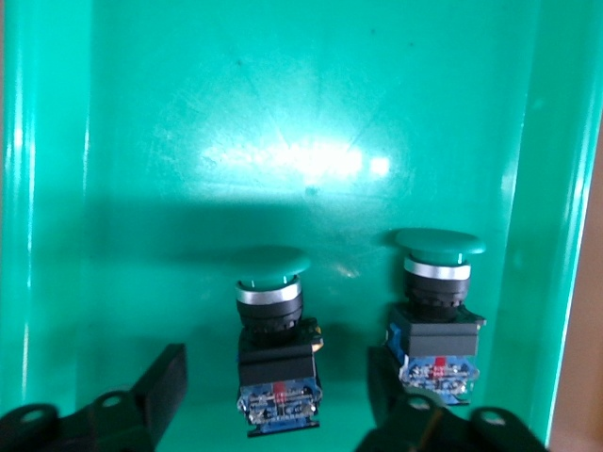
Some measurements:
distance the green tray @ (282, 114) and the green button @ (272, 320)
Give it in inches. 3.8 in
From this vantage point, how far off is the green button @ (272, 320)? Give it in inches. 6.2 in
The green tray @ (282, 114) is how far from the camera? Give it in inches. 6.9 in
does the camera sit more than 10 in from pixel (63, 278) no
Find the real distance, not the image one, between pixel (183, 53) and pixel (560, 31). Give it in inches. 7.1 in
